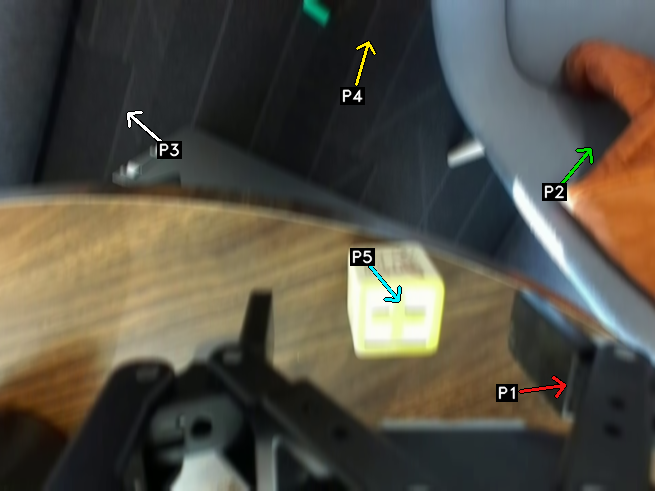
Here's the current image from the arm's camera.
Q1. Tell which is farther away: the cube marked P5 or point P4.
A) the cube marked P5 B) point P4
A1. B)

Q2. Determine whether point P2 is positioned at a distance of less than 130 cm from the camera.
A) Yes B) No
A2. A)

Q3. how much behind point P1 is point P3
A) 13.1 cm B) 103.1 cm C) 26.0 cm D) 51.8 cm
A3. B)

